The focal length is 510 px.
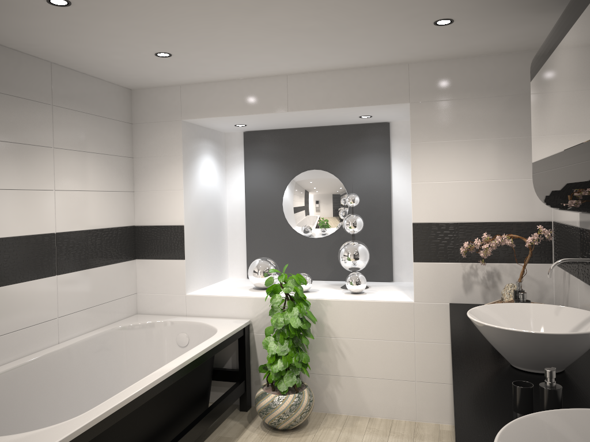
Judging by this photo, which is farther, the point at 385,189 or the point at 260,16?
the point at 385,189

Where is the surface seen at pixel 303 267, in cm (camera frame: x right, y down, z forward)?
(8, 58, 466)

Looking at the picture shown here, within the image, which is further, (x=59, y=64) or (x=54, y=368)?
(x=59, y=64)

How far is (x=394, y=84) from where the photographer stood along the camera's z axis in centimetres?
361

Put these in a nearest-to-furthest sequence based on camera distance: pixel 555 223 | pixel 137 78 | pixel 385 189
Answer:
pixel 555 223, pixel 137 78, pixel 385 189

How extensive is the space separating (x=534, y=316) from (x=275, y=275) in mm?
2204

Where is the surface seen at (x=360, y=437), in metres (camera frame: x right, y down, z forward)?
(0.43, 1.55, 3.39)

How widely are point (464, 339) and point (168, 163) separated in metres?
2.62

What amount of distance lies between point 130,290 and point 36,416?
4.17ft

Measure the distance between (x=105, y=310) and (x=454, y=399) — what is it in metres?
2.82

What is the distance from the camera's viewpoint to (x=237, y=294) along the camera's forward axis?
4041 millimetres

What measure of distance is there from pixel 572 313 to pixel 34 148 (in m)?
3.13

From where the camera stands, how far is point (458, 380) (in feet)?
6.68

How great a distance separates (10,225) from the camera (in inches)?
118

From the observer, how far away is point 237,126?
4.47 meters

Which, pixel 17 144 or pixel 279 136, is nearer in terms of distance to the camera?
pixel 17 144

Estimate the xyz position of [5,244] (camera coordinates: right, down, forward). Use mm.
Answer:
(-1683, 233, 2968)

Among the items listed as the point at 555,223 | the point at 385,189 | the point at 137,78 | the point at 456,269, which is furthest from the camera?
the point at 385,189

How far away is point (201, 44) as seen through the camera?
306 centimetres

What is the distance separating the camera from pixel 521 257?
3.39 meters

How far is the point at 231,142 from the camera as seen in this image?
4.87 m

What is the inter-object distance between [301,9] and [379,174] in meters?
2.17

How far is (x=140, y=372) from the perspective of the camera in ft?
12.7
